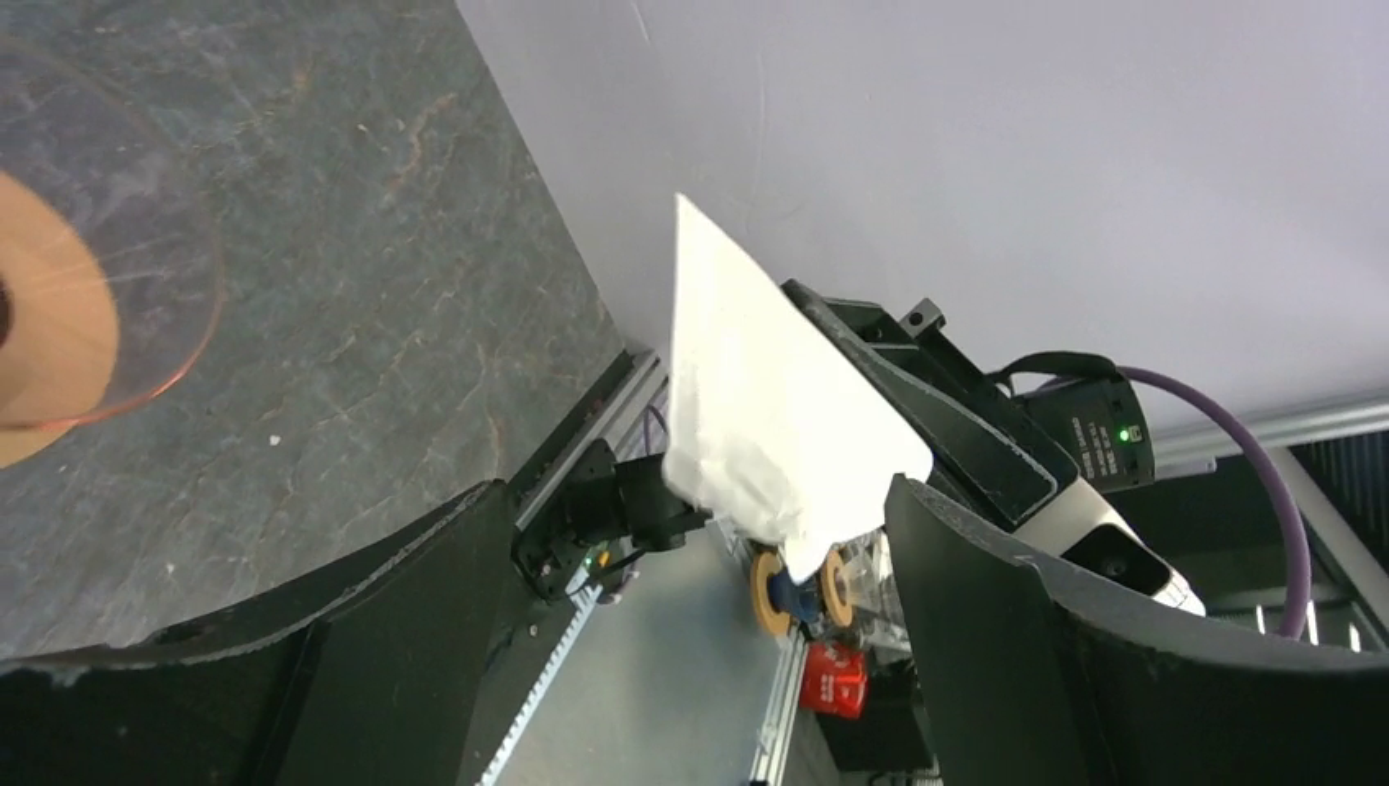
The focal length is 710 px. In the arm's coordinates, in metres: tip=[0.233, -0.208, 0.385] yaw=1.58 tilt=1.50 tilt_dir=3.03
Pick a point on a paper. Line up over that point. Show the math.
Paper: at (764, 438)
Spot straight below the gripper: left of the picture
Gap right in the picture: about 0.037 m
Gap up in the picture: about 0.028 m
Picture right, in the arm's axes = (cos(yaw), sin(yaw)) = (cos(1.58), sin(1.58)) = (-0.009, 1.000)
Picture up, in the arm's axes = (-sin(yaw), cos(yaw)) = (-1.000, -0.009)
Move = gap right * picture right + gap up * picture up = 0.037 * (-0.009, 1.000) + 0.028 * (-1.000, -0.009) = (-0.028, 0.037) m
New position = tip + move = (0.233, -0.208) + (-0.028, 0.037) = (0.205, -0.171) m
Length of the move = sqrt((-0.028)^2 + 0.037^2) = 0.046 m
Lined up to begin with (within 0.02 m)? 0.046 >= 0.02, so no
